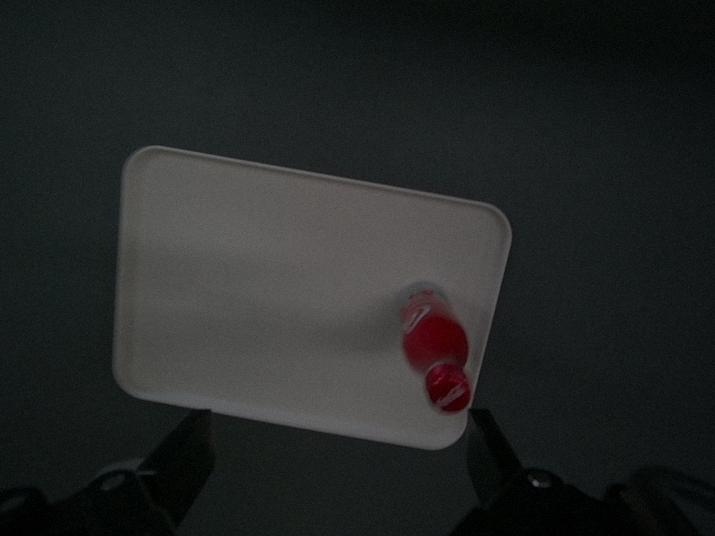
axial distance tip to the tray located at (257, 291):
28.5cm.
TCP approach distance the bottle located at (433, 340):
16.0cm.
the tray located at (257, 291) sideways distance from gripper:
Left: 9.9cm.
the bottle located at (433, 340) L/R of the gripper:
Right.
